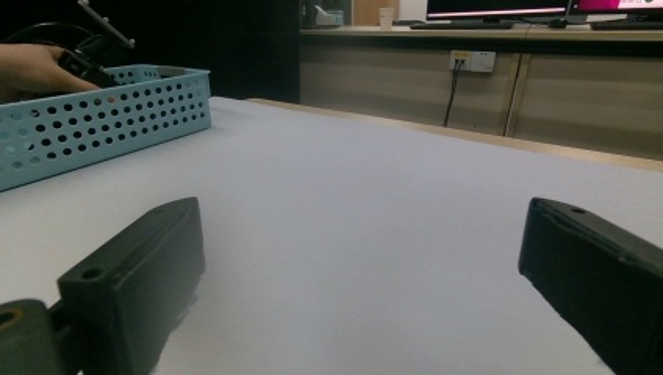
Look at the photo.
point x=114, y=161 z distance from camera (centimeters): 41
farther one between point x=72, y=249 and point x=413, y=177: point x=413, y=177
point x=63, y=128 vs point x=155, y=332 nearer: point x=155, y=332
